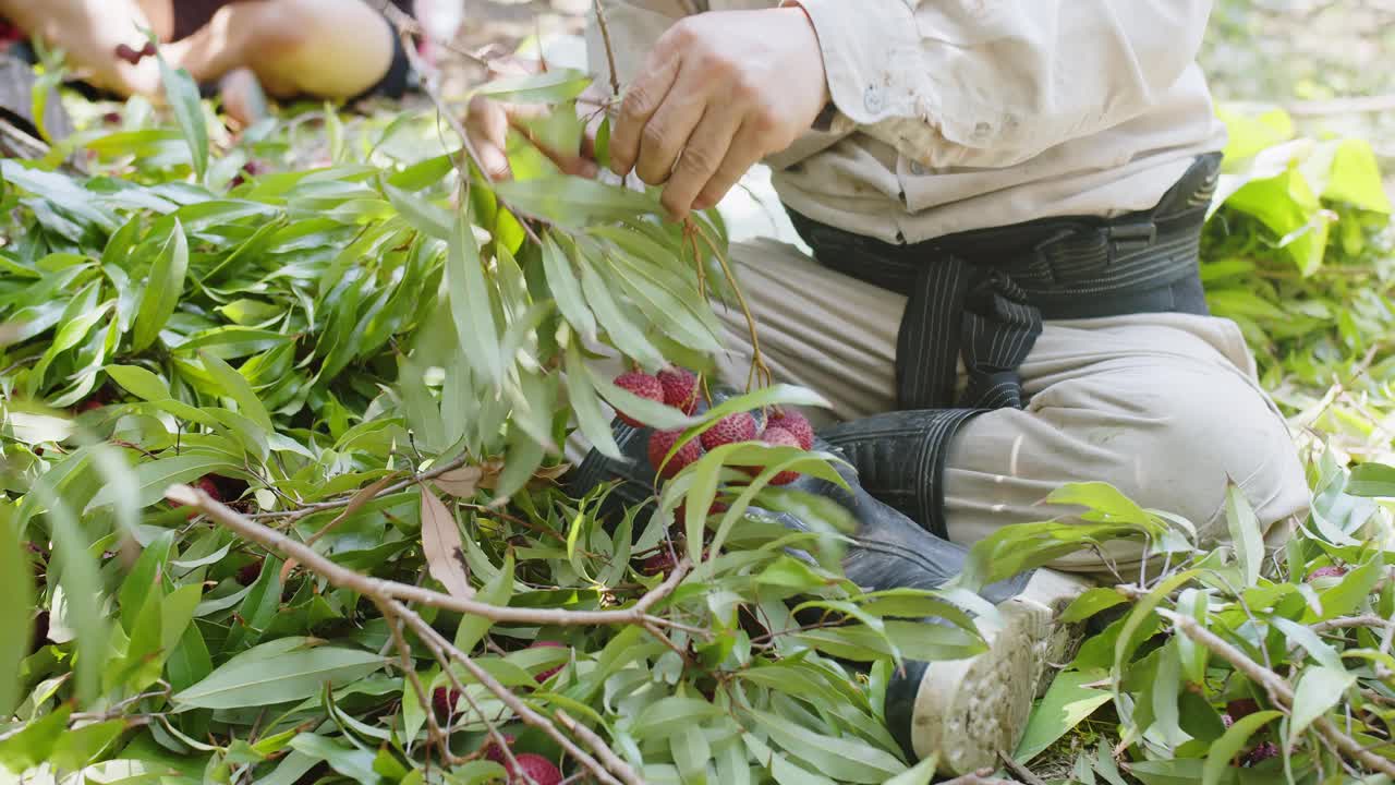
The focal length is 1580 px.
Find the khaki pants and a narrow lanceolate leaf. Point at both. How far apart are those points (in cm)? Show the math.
Khaki pants: pixel (1070, 417), depth ≈ 94.5 cm
Narrow lanceolate leaf: pixel (278, 675), depth ≈ 73.8 cm
Gap across the image ≈ 43.6 cm
Depth gap = 94.5 - 73.8 = 20.7 cm
Distance = √(gap across the image² + depth gap²) = √(43.6² + 20.7²) = 48.3 cm
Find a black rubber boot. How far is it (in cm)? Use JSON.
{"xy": [908, 560], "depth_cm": 85.2}
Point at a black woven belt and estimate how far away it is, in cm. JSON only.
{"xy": [1016, 298], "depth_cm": 101.6}
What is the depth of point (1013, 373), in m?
1.006
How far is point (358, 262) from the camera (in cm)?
101.1
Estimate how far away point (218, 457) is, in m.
0.807
